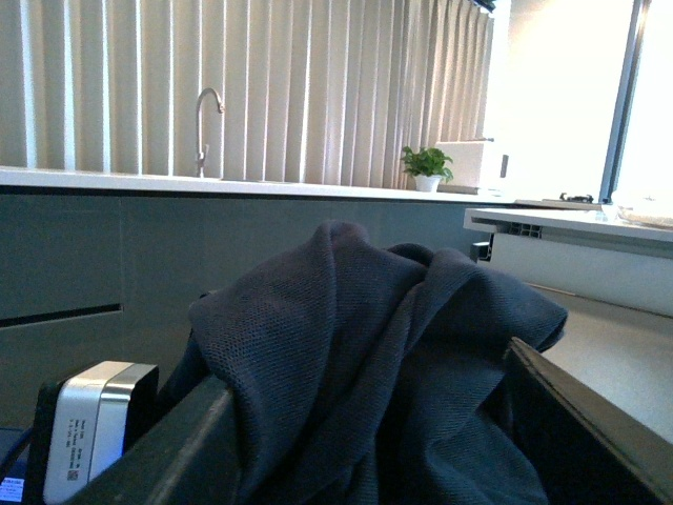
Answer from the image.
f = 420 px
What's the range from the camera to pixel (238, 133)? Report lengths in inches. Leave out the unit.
74.9

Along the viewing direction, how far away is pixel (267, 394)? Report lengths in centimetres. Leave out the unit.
8.5

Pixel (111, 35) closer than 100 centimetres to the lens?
no

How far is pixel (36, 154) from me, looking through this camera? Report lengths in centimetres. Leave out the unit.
138.2

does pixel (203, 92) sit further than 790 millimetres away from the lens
yes

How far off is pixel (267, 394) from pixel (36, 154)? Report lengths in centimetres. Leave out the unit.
167.3

